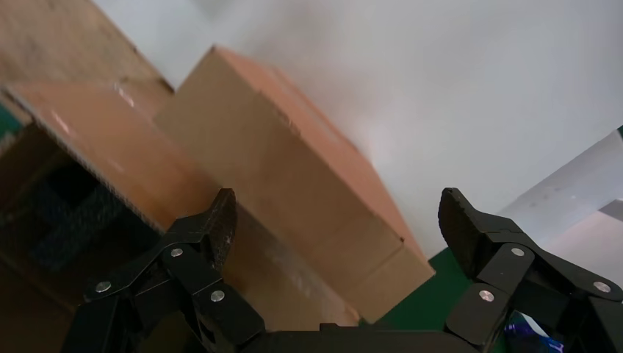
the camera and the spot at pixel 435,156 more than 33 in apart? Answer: no
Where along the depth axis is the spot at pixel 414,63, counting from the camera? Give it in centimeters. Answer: 39.0 cm
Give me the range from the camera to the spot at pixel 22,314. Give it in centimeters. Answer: 38.1 cm
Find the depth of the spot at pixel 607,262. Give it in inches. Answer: 33.7 in
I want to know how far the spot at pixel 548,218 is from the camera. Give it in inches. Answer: 31.8 in
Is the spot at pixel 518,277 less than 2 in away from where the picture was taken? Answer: no
